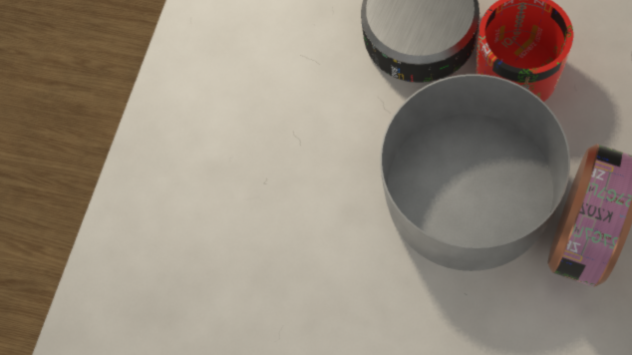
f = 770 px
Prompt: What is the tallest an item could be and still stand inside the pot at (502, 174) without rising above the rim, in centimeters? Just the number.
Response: 5.2

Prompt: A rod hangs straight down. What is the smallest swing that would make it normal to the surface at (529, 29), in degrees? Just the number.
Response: 88

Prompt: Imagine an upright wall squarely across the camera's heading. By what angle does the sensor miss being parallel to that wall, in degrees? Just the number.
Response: 66

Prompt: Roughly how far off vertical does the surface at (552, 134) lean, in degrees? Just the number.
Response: 1

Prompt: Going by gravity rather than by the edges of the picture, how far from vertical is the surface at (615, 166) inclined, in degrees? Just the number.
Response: 65

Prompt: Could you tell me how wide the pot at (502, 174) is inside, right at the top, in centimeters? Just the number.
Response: 11.6

